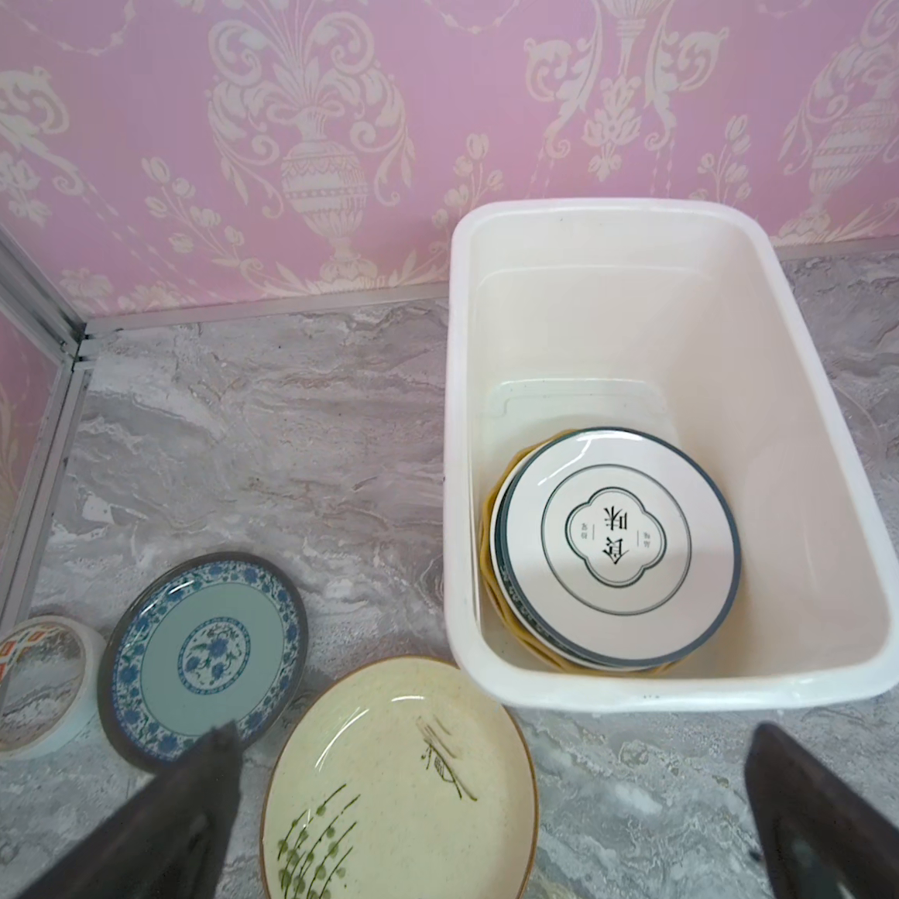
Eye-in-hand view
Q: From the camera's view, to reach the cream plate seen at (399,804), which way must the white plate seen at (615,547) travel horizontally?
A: left
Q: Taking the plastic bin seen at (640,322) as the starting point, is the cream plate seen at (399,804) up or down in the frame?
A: down
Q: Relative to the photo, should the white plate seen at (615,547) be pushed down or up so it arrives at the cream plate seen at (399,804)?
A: down
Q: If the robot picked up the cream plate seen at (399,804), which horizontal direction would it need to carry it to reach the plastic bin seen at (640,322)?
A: right
